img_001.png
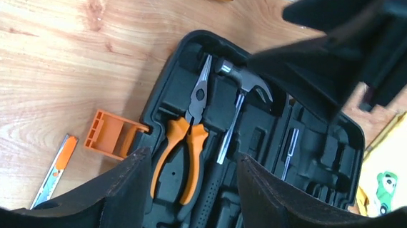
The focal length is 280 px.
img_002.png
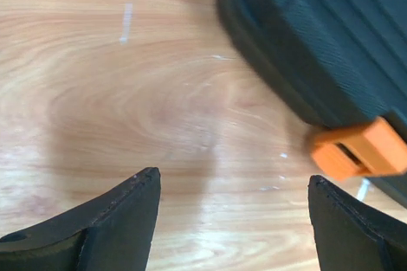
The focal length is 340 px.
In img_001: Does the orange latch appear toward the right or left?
Left
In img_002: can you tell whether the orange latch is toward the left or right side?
Right
